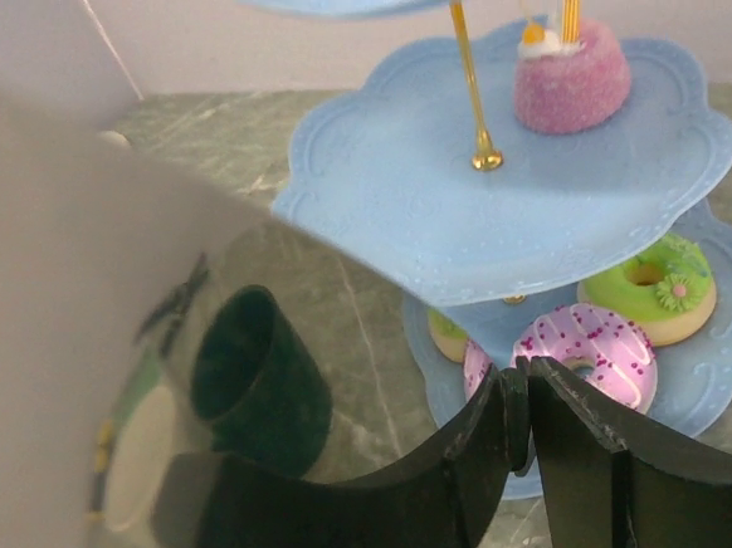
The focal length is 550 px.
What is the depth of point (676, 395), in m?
0.26
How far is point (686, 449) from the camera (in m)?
0.07
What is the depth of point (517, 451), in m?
0.12
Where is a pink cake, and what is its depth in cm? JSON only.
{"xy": [570, 88], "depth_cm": 24.2}
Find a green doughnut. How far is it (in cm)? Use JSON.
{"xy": [652, 288], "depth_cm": 27.0}
